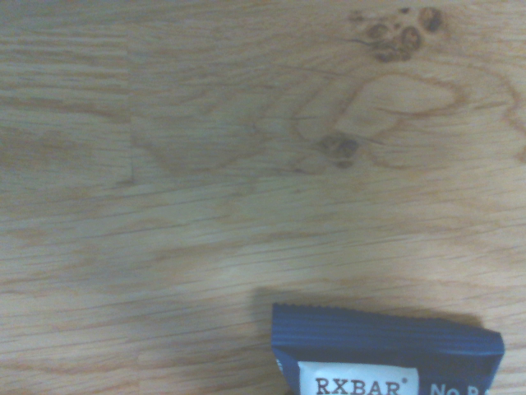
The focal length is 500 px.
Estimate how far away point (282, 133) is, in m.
0.156
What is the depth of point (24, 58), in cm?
15.8
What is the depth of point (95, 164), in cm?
15.5
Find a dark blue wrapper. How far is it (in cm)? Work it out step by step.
Pixel: (386, 354)
Edge pixels: (272, 348), (499, 363)
Size in the image = sqrt((499 - 272)^2 + (363 - 348)^2) = 227 px
True size ≈ 6.2 cm
Depth = focal length * true size / size in the image = 500 * 6.2 / 227 = 13.7 cm
